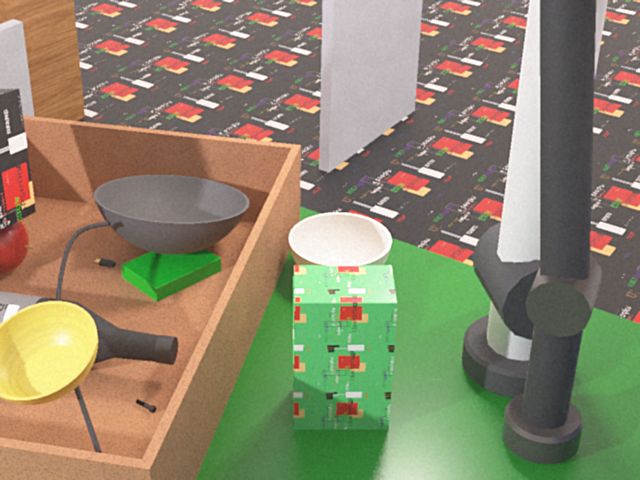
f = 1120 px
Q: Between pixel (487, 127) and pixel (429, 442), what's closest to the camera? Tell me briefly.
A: That's pixel (429, 442).
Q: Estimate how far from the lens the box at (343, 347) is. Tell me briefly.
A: Maybe 108.6 centimeters.
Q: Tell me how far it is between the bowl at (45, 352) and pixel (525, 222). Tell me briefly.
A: About 48.7 centimeters.
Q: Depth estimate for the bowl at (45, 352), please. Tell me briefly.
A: That's 108.8 centimeters.
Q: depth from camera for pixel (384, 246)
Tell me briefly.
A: Its depth is about 137.3 centimeters.
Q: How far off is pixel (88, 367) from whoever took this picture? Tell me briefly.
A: Roughly 102.9 centimeters from the viewpoint.
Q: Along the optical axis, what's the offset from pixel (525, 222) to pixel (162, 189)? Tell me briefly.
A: My estimate is 34.3 centimeters.
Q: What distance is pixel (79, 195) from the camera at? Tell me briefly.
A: Looks like 151.3 centimeters.
